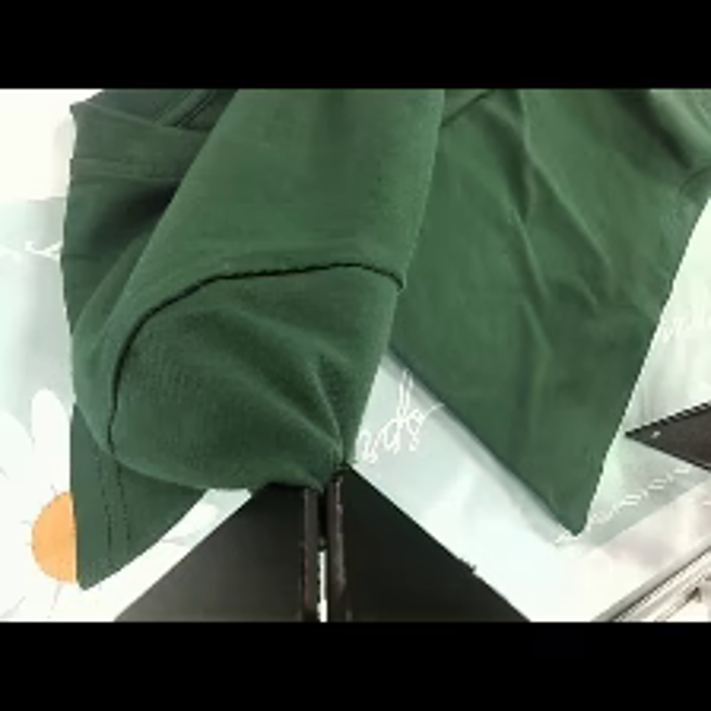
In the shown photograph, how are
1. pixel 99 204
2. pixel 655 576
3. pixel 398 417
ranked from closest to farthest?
pixel 99 204 → pixel 398 417 → pixel 655 576

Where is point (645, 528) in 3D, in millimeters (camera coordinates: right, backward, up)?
(221, -535, -113)

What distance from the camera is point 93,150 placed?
291 mm

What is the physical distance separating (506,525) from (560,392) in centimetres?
8.9

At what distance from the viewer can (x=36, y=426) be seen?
0.961ft

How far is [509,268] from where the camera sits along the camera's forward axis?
44.2 cm

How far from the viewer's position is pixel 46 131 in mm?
294

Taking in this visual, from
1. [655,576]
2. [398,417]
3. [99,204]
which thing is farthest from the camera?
[655,576]

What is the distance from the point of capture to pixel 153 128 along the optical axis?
0.294m

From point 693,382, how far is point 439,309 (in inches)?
10.56

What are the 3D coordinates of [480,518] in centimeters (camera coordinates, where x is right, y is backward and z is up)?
(8.6, -43.8, -8.7)

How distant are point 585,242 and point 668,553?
243 mm

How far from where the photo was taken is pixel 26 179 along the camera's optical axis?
291 mm

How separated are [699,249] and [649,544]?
0.750ft

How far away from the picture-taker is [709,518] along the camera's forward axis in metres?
0.586

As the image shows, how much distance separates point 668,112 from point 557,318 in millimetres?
175

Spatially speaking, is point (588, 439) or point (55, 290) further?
point (588, 439)

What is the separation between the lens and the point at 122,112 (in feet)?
0.964

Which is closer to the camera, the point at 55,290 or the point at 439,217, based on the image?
the point at 55,290

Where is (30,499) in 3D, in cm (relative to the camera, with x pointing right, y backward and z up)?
(-11.5, -29.2, -5.1)

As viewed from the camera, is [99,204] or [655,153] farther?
[655,153]

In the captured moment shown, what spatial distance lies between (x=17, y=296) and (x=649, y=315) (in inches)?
15.95

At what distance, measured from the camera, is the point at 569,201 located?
467mm
